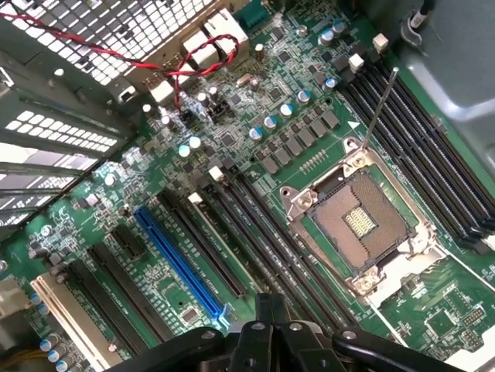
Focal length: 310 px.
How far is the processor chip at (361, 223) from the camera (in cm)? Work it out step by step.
Physical size ~ 5.6 cm
Edges: (336, 191), (385, 255)
Size in pixels = sqrt((385 - 336)**2 + (255 - 191)**2) = 81 px
Depth = focal length * physical size / size in pixels = 310 * 5.6 / 81 = 21.4 cm
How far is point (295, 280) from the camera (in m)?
0.209
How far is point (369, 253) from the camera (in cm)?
21.0
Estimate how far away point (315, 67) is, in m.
0.212
